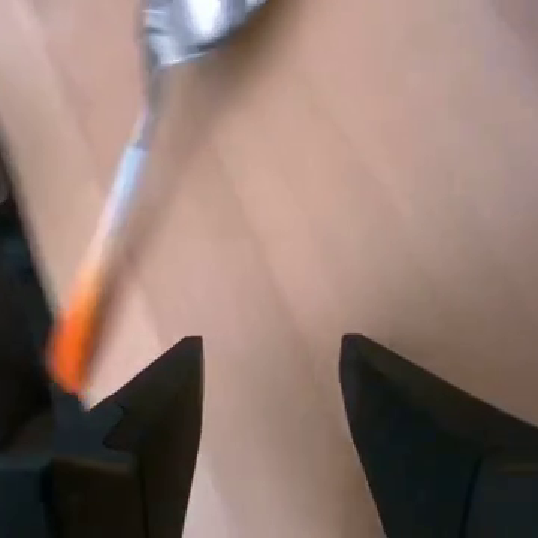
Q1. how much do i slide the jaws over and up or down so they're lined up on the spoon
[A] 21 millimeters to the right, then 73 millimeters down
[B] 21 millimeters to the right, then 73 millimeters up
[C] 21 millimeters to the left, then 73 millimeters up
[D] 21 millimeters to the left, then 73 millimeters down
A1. [C] 21 millimeters to the left, then 73 millimeters up

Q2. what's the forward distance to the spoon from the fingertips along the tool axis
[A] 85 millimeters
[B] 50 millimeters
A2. [B] 50 millimeters

